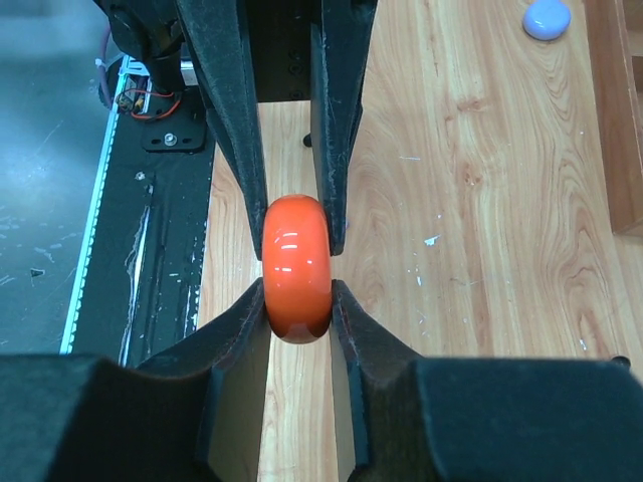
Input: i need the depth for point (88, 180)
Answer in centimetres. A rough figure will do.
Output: Point (88, 180) sits about 42 cm away.
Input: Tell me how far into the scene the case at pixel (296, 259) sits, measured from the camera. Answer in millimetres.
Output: I'd estimate 114 mm.
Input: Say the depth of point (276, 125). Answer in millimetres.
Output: Roughly 436 mm from the viewpoint.
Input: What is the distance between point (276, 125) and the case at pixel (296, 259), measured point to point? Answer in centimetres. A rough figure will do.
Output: approx 35 cm
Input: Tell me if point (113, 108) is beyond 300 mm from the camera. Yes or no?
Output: Yes
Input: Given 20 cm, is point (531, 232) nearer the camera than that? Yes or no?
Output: No
